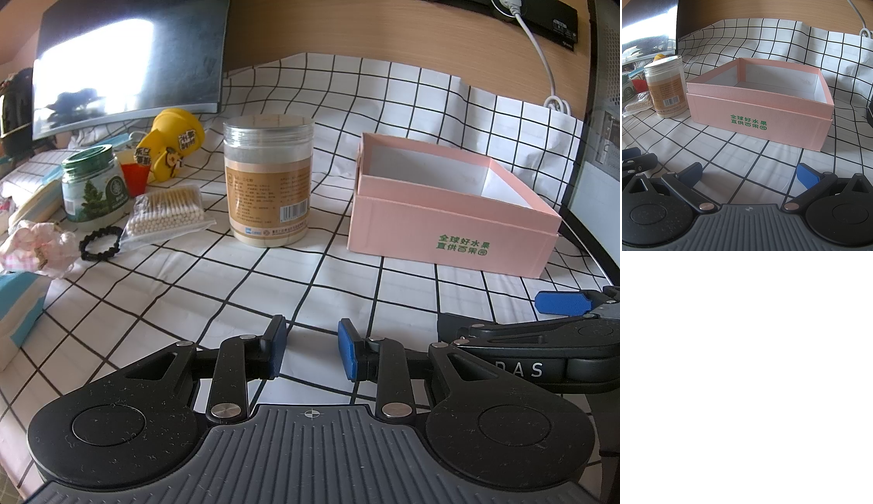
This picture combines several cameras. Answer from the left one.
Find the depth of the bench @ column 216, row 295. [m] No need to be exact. 0.19
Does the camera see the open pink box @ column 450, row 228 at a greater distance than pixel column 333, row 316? yes
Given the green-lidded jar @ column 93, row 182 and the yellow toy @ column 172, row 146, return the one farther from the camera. yellow toy
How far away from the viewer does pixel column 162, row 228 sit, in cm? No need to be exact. 23
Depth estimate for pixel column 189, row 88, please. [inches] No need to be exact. 13
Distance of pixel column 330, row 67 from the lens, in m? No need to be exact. 0.40
